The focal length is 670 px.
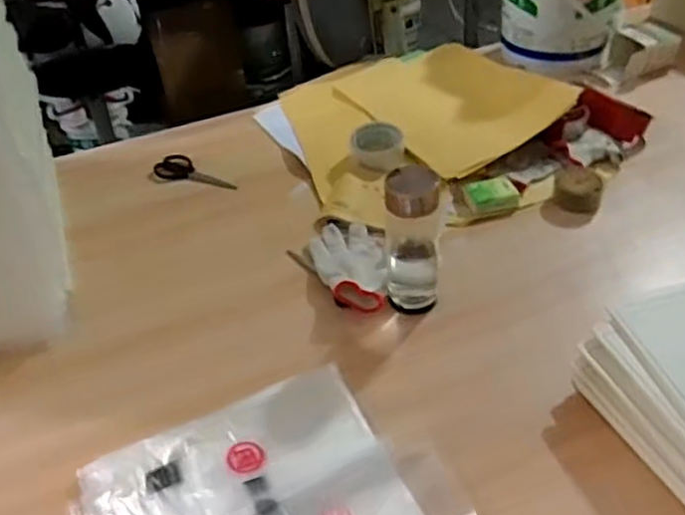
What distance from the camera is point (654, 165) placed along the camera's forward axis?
1.06 metres

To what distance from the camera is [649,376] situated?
66.6cm

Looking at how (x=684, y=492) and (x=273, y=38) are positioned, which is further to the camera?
(x=273, y=38)

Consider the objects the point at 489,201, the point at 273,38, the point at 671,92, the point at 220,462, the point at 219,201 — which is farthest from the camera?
the point at 273,38

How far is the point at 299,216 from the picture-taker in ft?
3.46

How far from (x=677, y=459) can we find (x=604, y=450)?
0.272ft

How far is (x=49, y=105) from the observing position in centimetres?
242.8

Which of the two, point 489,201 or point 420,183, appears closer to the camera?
point 420,183

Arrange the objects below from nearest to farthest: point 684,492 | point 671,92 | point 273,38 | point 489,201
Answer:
point 684,492 → point 489,201 → point 671,92 → point 273,38

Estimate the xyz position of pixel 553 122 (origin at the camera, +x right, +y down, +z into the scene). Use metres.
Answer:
(0.328, -0.211, 1.044)

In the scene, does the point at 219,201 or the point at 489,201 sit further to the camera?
the point at 219,201

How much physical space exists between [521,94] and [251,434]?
723 mm

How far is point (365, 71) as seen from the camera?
1316mm

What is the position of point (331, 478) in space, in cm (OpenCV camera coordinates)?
(-1.2, 22.4, 68.1)

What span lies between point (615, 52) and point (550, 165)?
1.308ft

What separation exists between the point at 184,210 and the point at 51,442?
407 millimetres

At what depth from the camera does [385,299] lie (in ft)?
2.84

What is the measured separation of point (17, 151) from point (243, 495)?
0.46 meters

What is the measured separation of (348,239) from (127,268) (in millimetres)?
339

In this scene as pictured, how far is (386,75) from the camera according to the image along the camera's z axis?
1278 millimetres

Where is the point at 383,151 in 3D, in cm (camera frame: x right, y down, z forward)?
(6.8, -17.2, 109.7)

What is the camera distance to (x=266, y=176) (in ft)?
3.69

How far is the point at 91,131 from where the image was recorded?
244.4 centimetres
